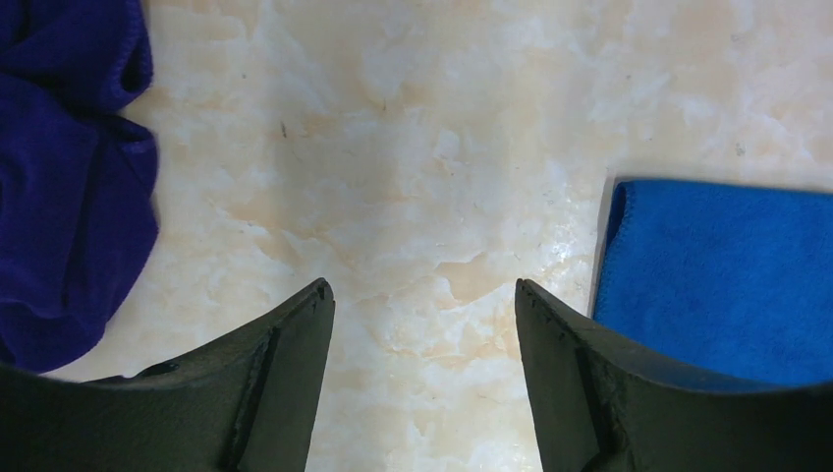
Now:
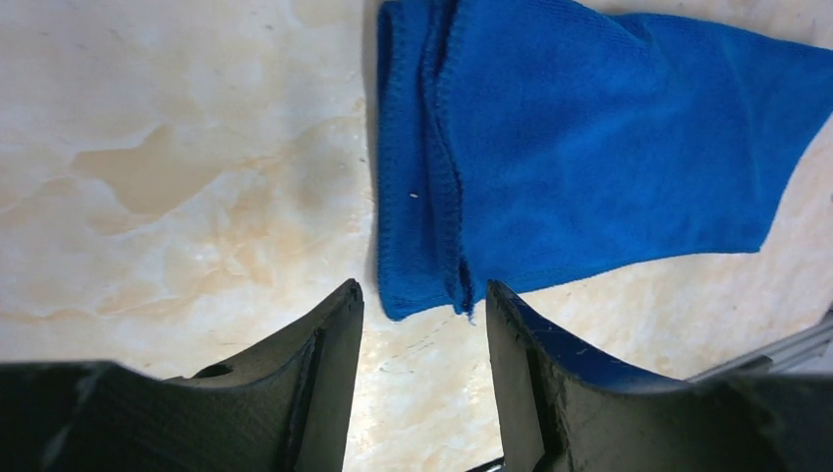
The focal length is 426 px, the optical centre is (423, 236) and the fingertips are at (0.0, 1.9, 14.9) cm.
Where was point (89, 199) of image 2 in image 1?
[438, 288]
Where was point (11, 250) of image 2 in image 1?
[397, 309]
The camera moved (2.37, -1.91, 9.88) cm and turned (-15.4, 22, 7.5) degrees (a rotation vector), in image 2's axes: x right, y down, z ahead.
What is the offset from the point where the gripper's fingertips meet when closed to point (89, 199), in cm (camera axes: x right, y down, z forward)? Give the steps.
Match in image 1: (438, 288)
Lens distortion: small
Corrected for the turn = (438, 288) rotated by (15.4, -22, -7.5) degrees = (267, 180)
Disparity in x = 267 - 89 = 178 px
Pixels from centre = 267 - 423 = -156 px
Depth = (focal length · move right - pixels from centre · move ahead) / disparity = (426 · 2.37 - (-156) · 9.88) / 178 = (1009.62 - (-1541.28)) / 178 = 2550.9 / 178 = 14.3 cm
Right of the camera ≈ -11.4 cm
Down from the camera ≈ -1.3 cm
From the fingertips = (right, down, depth) - fingertips = (-11.4, -1.3, 14.3) - (0.0, 1.9, 14.9) = (-11.4, -3.2, -0.6) cm
Between the fingers? no
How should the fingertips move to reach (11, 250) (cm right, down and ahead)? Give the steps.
Match in image 1: (397, 309)
Lens distortion: small
Corrected for the turn = (397, 309) rotated by (15.4, -22, -7.5) degrees = (224, 209)
Disparity in x = 224 - 11 = 213 px
Pixels from centre = 224 - 423 = -199 px
Depth = (focal length · move right - pixels from centre · move ahead) / disparity = (426 · 2.37 - (-199) · 9.88) / 213 = (1009.62 - (-1966.12)) / 213 = 2975.74 / 213 = 14.0 cm
Right of the camera ≈ -13.7 cm
Down from the camera ≈ 0.5 cm
From the fingertips = (right, down, depth) - fingertips = (-13.7, 0.5, 14.0) - (0.0, 1.9, 14.9) = (-13.7, -1.4, -0.9) cm
Between the fingers? no
